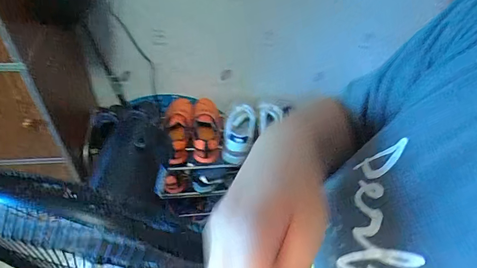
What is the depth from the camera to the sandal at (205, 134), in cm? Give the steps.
Edges: (207, 98), (207, 163)
Real size across the view: about 21.0 cm
Size in pixels = 163 - 98 = 65 px
Focal length: about 330 px
Distance from the camera = focal length * real size / size in pixels = 330 * 21.0 / 65 = 106.6 cm
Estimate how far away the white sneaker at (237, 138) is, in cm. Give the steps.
Edges: (242, 103), (237, 165)
Real size across the view: about 19.2 cm
Size in pixels = sqrt((242 - 237)^2 + (165 - 103)^2) = 62 px
Distance from the camera = focal length * real size / size in pixels = 330 * 19.2 / 62 = 102.2 cm
